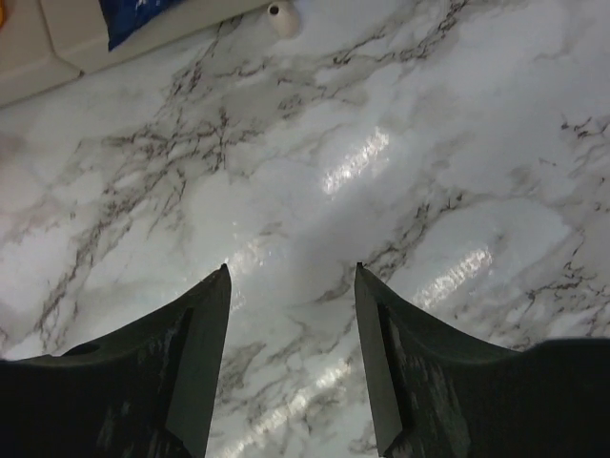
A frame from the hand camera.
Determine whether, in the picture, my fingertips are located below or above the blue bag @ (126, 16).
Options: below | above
below

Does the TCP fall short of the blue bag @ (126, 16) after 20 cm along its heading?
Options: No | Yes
No

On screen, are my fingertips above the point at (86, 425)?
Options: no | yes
yes

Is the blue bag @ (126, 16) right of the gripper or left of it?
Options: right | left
left

